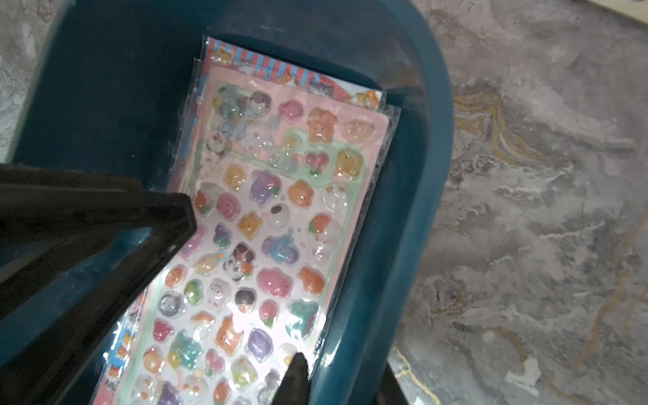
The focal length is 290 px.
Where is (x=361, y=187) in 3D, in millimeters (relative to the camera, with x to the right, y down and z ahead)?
(16, -6, 123)

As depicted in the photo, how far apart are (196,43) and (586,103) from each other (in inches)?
6.98

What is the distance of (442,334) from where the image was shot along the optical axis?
12.7 cm

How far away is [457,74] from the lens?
13.3 centimetres

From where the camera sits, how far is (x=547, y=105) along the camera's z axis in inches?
4.68

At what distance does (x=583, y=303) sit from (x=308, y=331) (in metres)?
0.112

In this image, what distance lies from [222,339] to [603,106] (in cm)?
18.8

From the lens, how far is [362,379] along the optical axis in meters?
0.073

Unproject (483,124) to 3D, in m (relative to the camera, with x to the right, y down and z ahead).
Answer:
(0.072, -0.033, 0.127)

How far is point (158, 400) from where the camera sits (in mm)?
146

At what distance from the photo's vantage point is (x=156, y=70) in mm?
143

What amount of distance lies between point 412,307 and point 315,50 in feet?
0.376

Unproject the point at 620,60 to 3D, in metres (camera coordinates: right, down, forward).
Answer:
(0.120, -0.054, 0.111)

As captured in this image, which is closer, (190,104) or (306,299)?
(306,299)

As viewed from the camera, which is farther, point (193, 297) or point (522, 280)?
point (193, 297)

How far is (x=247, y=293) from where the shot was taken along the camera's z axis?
0.136 metres

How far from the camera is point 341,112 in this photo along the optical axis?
12.6 centimetres

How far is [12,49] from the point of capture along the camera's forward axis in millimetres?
256

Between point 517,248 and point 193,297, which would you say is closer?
point 517,248

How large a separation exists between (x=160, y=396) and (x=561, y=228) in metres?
0.194

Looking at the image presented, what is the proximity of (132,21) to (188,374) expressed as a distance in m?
0.148
